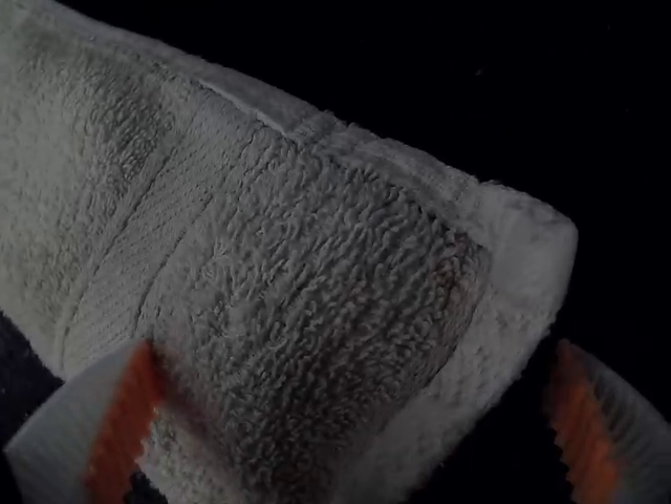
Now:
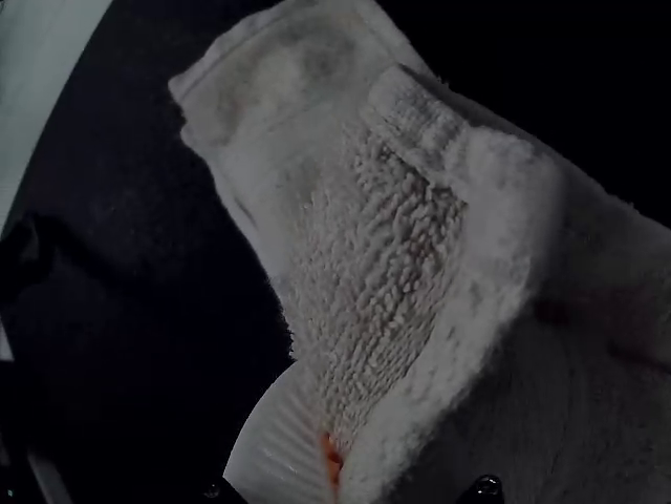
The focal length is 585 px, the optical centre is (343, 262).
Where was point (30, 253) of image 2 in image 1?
out of view
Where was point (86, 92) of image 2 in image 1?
out of view
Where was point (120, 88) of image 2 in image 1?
out of view
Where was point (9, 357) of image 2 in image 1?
out of view
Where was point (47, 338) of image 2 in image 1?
out of view
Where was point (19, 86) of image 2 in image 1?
out of view
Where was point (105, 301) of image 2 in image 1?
out of view
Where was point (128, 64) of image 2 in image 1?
out of view
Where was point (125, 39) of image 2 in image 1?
out of view
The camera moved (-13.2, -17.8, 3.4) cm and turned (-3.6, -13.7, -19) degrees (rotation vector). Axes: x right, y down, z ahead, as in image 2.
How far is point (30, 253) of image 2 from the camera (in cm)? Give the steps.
In image 1: out of view, so can't triangulate
Depth ≈ 41.3 cm
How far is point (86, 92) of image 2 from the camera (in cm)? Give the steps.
In image 1: out of view, so can't triangulate
Depth ≈ 40.0 cm
